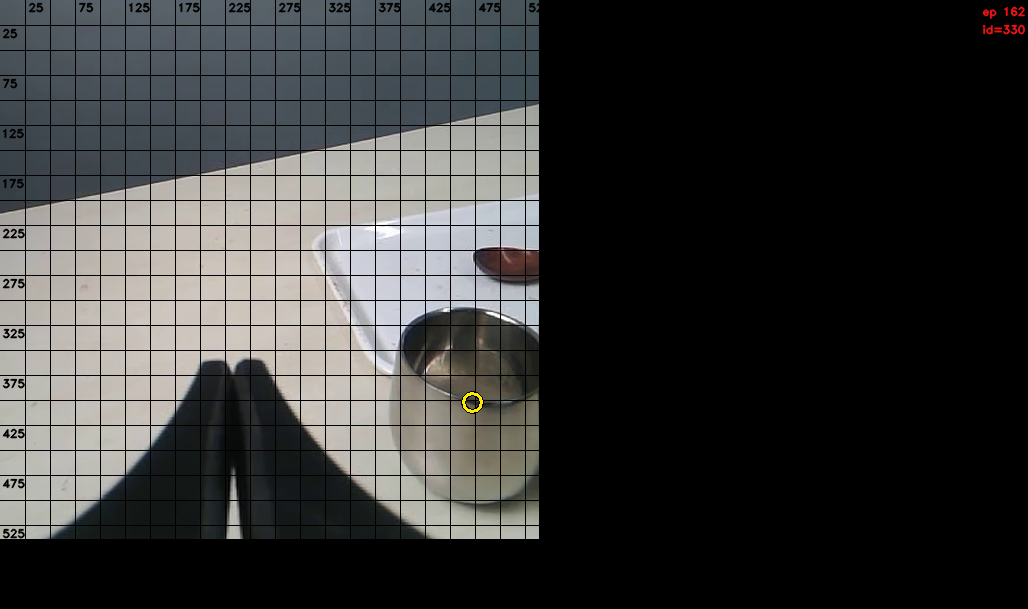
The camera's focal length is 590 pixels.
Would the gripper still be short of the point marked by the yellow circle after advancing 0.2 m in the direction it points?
nope
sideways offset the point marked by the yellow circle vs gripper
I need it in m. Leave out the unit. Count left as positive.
-0.111
